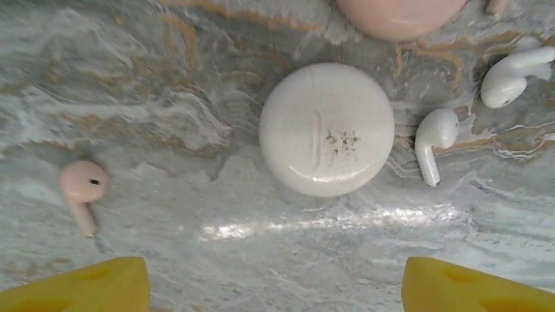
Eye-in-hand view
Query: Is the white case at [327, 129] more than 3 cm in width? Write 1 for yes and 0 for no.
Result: 1
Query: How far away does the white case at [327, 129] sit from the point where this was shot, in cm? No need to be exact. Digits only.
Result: 13
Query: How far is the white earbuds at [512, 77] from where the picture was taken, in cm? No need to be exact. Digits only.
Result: 14
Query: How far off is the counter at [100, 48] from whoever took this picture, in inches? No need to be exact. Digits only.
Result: 5
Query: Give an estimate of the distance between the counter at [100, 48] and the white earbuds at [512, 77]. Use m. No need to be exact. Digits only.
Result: 0.15
